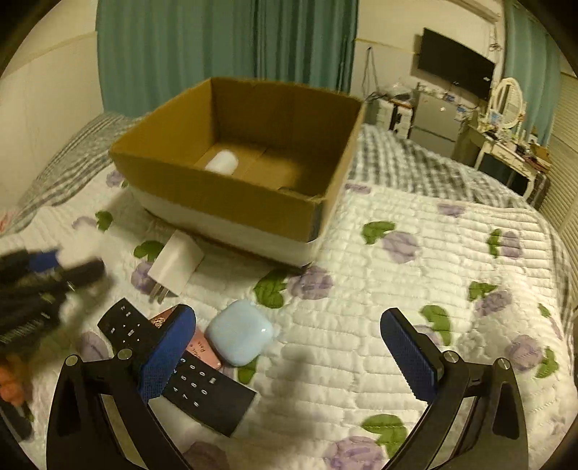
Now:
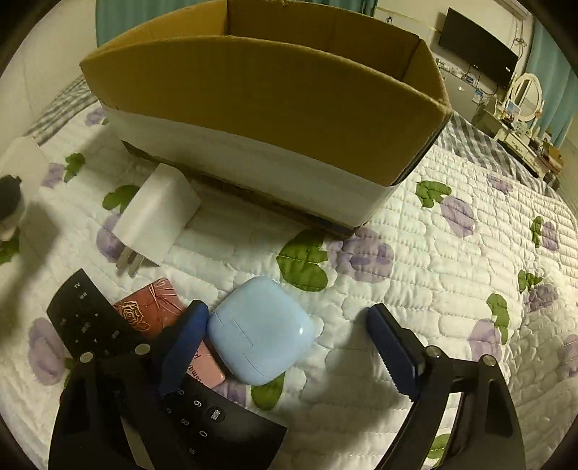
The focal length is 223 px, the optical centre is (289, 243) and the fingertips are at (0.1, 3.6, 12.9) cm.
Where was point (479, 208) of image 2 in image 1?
[424, 235]
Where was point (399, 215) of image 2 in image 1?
[343, 253]
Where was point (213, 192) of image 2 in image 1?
[211, 246]
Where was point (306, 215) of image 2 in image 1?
[270, 260]
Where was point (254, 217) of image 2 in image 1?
[238, 262]
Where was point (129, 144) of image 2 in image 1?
[150, 212]
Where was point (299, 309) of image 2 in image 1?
[263, 318]
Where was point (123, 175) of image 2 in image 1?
[146, 232]
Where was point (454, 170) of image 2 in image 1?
[402, 207]
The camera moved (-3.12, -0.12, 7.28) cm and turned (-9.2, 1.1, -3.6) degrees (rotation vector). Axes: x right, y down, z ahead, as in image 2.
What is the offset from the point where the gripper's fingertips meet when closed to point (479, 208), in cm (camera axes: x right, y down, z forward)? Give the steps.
Match in image 1: (424, 235)
Lens distortion: too large to triangulate
Depth by eye ≈ 16.3 cm
Right of the camera ≈ 19.4 cm
Down from the camera ≈ -3.6 cm
From the fingertips = (right, down, depth) − fingertips = (19.4, -3.6, 16.3) − (0.1, 3.6, 12.9) = (19.3, -7.2, 3.4) cm
Between the fingers? no
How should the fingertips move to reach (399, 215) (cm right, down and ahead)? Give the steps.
Match in image 1: (343, 253)
Lens distortion: too large to triangulate
Depth by eye ≈ 15.2 cm
Right of the camera ≈ 8.3 cm
Down from the camera ≈ -2.1 cm
From the fingertips = (right, down, depth) − fingertips = (8.3, -2.1, 15.2) − (0.1, 3.6, 12.9) = (8.2, -5.7, 2.3) cm
Between the fingers? no
